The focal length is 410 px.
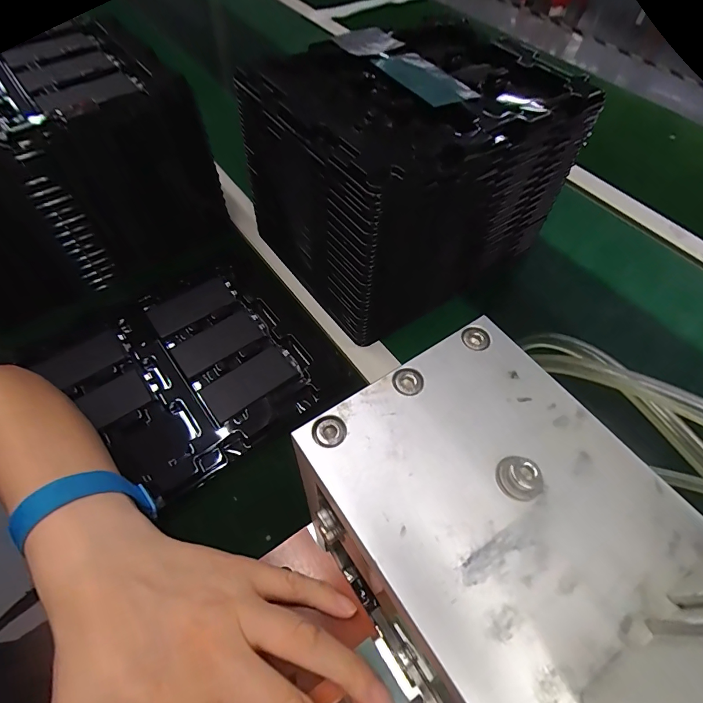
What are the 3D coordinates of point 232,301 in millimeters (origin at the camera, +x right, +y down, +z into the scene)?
(-128, -53, 444)

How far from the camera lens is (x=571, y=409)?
127mm

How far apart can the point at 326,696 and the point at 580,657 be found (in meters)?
0.14

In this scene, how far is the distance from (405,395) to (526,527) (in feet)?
0.16

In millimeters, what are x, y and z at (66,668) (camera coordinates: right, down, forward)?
(-120, 134, 175)

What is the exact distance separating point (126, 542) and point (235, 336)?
0.24m

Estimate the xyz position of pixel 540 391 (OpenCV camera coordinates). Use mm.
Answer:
(59, 13, 129)

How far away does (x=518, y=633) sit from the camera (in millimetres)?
95

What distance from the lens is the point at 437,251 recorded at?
1.286 ft

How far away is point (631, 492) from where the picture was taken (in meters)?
0.11

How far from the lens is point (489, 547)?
0.10 meters

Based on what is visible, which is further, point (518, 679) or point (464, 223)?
point (464, 223)

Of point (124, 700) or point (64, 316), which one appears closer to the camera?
point (124, 700)

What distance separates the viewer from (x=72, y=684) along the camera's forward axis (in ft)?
0.56

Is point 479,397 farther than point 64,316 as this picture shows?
No

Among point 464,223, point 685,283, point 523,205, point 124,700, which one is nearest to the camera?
point 124,700

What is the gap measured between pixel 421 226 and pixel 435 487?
0.28 metres

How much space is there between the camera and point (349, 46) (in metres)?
0.41

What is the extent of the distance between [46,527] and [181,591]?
7.8 cm

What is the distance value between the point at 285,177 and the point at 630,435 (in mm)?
398

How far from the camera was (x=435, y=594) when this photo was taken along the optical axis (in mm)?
99

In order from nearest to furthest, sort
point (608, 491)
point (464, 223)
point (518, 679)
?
point (518, 679), point (608, 491), point (464, 223)

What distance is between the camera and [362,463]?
11.6 cm
